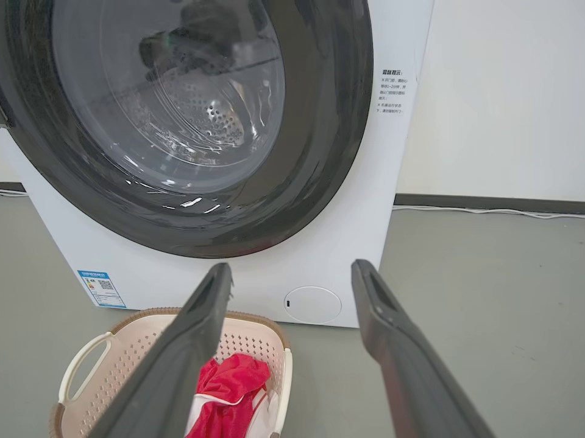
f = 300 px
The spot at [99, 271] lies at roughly 58 cm from the camera.
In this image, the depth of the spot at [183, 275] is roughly 56 cm.
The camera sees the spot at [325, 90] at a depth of 31 cm.
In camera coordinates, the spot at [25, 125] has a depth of 38 cm.
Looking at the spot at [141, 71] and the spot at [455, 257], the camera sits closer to the spot at [141, 71].
